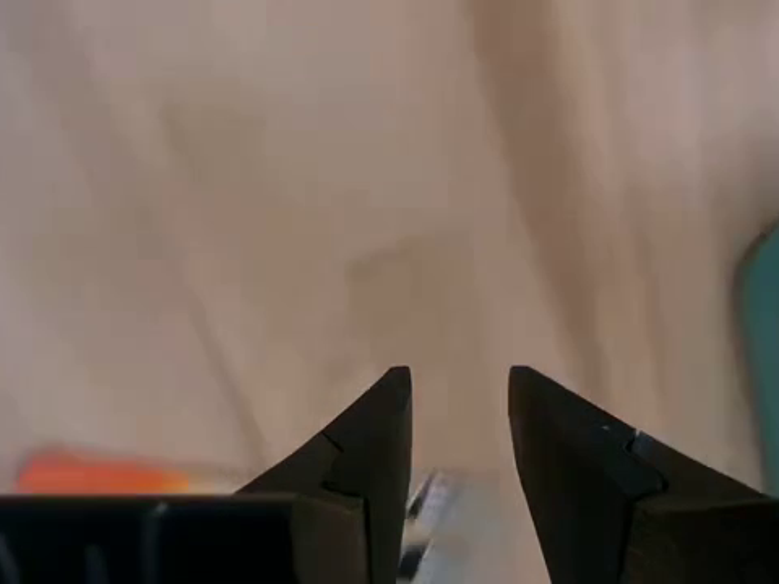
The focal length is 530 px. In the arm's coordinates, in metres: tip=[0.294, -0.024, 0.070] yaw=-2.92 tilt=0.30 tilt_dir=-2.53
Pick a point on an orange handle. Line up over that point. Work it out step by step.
Orange handle: at (99, 476)
Spot straight below the gripper: (386, 293)
Offset right in the picture ~ -0.096 m
Offset up in the picture ~ -0.055 m
Picture right, in the arm's axes = (cos(yaw), sin(yaw)) = (cos(-2.92), sin(-2.92)) = (-0.976, -0.220)
Picture up, in the arm's axes = (-sin(yaw), cos(yaw)) = (0.220, -0.976)
Move = offset right * picture right + offset up * picture up = -0.096 * (-0.976, -0.220) + (-0.055) * (0.220, -0.976) = (0.082, 0.075) m
Goal = tip + move = (0.294, -0.024) + (0.082, 0.075) = (0.376, 0.051) m
Length of the move = sqrt(0.082**2 + 0.075**2) = 0.111 m
Lined up before the move (within 0.02 m)? 0.111 >= 0.02, so no
